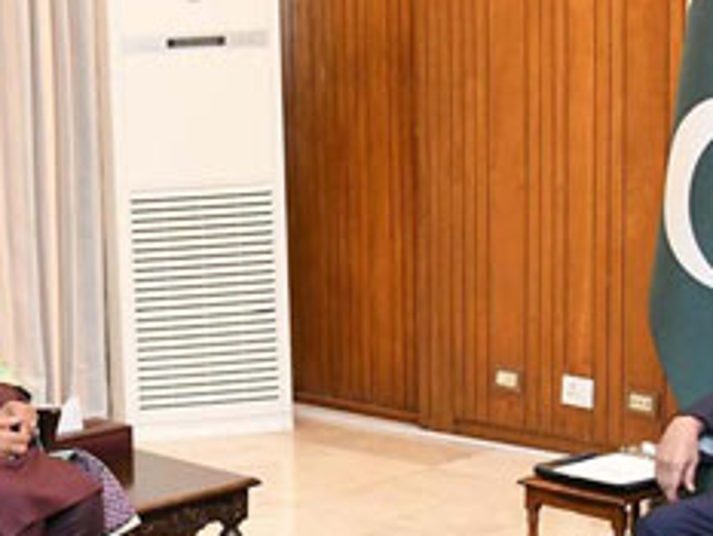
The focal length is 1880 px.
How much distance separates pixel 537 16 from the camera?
6.11 metres

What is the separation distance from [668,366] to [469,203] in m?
1.47

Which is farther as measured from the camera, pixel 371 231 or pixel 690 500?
pixel 371 231

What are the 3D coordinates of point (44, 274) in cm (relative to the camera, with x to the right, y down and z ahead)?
(-112, 2, 676)

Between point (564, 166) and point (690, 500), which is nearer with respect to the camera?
point (690, 500)

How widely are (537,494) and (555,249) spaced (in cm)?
229

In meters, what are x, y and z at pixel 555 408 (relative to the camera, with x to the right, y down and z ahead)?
(0.66, 0.46, 6.24)

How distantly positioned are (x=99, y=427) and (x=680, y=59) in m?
2.05

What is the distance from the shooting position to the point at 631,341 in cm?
598

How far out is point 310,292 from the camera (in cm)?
713

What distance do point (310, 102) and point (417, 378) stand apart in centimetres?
112

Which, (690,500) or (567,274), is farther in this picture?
(567,274)

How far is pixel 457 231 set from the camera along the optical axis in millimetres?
6493

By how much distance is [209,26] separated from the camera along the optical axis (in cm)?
657

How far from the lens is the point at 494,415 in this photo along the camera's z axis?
6.45 m

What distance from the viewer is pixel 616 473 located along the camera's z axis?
3991 millimetres

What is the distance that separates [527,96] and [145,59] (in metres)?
1.37

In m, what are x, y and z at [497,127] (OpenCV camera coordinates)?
(0.47, -0.47, 6.30)

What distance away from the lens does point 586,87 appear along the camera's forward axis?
600 cm

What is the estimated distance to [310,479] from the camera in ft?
19.9

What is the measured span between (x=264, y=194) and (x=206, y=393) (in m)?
0.74
